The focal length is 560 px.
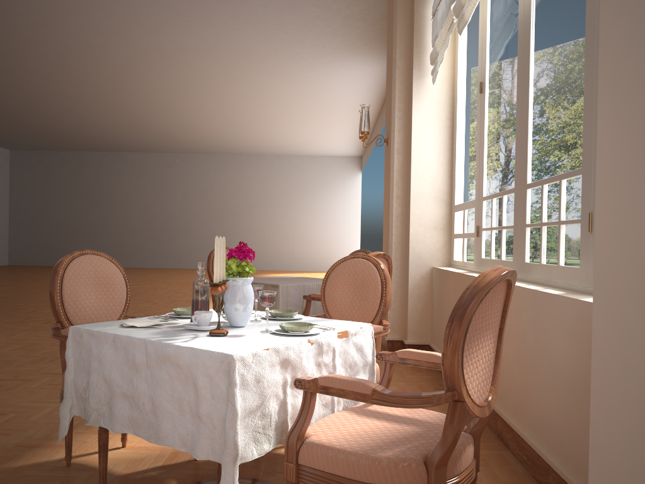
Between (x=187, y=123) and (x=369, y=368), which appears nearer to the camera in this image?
(x=369, y=368)

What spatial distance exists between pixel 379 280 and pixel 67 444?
5.11 ft

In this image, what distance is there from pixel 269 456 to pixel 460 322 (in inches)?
60.1

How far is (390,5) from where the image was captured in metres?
5.24

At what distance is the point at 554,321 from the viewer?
86.2 inches

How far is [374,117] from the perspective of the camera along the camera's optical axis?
43.7ft

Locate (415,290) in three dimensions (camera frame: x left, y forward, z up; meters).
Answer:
(-0.79, 4.75, -0.36)

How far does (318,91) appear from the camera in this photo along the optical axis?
1110 centimetres

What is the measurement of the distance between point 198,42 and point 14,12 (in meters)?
2.46

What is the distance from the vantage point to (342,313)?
9.13ft

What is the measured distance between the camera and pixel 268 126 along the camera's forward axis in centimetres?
1458

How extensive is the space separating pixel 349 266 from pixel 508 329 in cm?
84

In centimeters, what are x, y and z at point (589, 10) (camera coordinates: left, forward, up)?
(-109, 227, 97)

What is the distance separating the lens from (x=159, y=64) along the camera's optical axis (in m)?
9.63

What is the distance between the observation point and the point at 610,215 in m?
1.08

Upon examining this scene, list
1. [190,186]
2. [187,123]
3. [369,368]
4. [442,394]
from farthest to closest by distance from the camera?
[190,186] → [187,123] → [369,368] → [442,394]

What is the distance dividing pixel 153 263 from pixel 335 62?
40.4ft

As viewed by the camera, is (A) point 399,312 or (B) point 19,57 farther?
(B) point 19,57

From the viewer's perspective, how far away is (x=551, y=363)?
221 centimetres

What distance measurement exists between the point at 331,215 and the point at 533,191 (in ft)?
54.2

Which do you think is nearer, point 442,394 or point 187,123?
point 442,394

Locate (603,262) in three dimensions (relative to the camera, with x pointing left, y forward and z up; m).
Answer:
(-0.56, 1.11, -0.03)

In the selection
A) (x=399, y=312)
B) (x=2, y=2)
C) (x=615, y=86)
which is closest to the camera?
(x=615, y=86)
